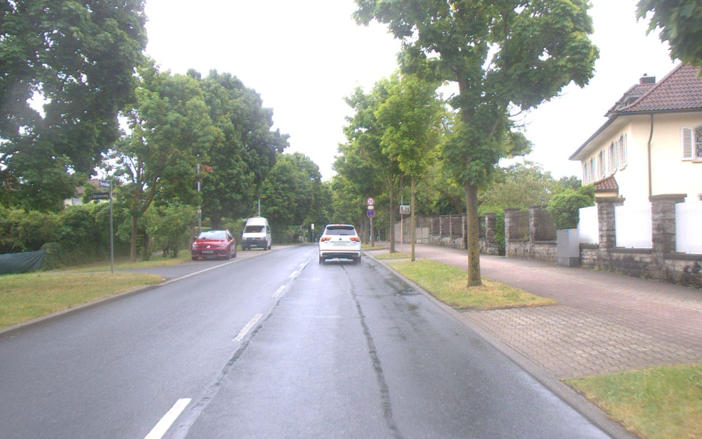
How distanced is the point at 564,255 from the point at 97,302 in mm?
14192

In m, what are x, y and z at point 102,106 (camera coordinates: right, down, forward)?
(-6.43, -2.79, 17.70)

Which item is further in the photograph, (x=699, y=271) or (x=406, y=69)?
(x=406, y=69)

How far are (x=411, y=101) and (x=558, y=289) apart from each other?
548 inches

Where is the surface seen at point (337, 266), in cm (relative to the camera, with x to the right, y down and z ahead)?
(-47, 167, 2522)

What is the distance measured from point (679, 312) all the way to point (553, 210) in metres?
12.4

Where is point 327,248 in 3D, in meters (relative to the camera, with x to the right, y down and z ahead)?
(-0.97, 1.15, 28.29)

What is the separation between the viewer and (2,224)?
32.5 metres

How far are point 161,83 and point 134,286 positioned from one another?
18.7 meters

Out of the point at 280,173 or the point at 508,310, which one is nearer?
the point at 508,310

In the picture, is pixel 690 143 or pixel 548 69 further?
pixel 690 143

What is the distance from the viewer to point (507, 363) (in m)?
7.28

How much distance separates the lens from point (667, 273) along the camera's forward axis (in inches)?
604

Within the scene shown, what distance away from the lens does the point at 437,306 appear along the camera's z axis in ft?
41.3

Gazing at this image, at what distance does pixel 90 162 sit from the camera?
1834cm

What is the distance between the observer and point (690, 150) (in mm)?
32062

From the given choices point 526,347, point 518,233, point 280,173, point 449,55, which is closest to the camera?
point 526,347

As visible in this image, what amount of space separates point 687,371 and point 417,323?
474cm

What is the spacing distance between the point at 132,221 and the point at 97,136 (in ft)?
61.2

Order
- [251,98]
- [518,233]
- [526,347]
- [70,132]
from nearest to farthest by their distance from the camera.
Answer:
[526,347] → [70,132] → [518,233] → [251,98]

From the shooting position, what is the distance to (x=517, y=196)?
34.0 meters

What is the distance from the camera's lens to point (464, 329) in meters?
9.76

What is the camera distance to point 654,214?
16.2m
